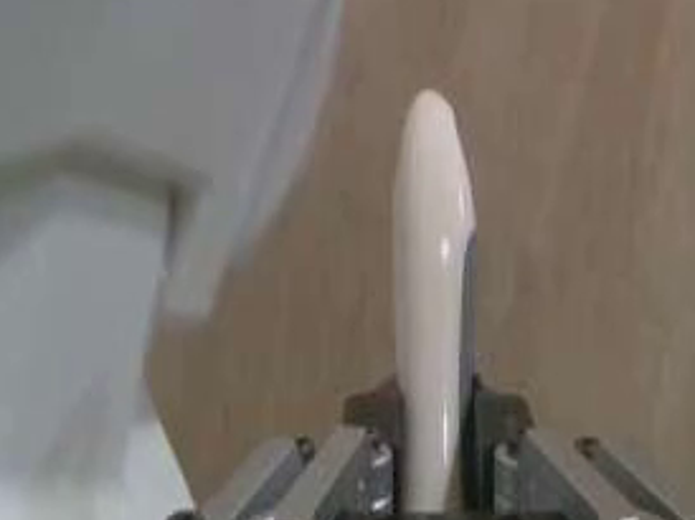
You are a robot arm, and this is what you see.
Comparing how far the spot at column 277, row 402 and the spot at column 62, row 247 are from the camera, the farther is the spot at column 277, row 402.
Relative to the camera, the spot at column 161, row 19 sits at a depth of 0.27 m.
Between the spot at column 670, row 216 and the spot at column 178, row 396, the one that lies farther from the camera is the spot at column 178, row 396.
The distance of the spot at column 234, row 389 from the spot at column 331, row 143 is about 0.19 m.
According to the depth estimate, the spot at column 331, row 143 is 0.74 m from the camera.
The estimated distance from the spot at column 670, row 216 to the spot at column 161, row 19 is 0.42 m.
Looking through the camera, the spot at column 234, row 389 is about 0.77 m away.
